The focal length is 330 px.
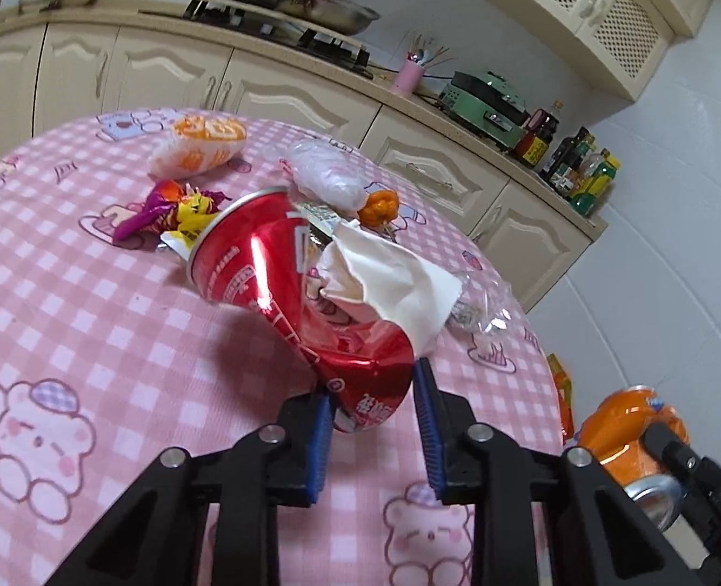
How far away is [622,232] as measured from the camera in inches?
31.95

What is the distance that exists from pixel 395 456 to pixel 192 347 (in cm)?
11.7

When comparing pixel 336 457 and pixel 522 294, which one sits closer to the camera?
pixel 336 457

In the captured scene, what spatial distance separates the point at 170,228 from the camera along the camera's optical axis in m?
0.172

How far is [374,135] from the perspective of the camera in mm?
768

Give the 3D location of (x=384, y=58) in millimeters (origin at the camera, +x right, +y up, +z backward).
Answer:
(85, 906, -1055)

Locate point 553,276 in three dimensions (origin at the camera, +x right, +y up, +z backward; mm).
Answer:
(678, 56, -1032)

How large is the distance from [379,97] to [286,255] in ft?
2.475

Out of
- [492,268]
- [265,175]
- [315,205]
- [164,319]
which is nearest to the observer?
[164,319]

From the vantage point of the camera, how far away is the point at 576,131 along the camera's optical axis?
1.107m

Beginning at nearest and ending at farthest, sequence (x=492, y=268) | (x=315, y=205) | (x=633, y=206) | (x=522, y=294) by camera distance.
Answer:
1. (x=315, y=205)
2. (x=492, y=268)
3. (x=633, y=206)
4. (x=522, y=294)

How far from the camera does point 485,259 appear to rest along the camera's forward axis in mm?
398

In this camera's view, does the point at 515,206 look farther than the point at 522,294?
No

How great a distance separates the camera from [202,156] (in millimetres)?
227

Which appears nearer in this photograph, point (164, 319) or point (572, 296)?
point (164, 319)

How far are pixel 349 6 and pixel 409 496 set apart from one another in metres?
1.076

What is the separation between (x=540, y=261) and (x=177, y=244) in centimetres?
109.4

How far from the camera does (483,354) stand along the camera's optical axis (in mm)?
254

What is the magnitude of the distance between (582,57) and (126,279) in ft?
4.782

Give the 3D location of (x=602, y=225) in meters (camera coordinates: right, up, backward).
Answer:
(0.818, 0.226, -0.897)

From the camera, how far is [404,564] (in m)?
0.113

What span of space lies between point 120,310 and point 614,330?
42.05 inches

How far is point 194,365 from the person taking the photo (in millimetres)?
144
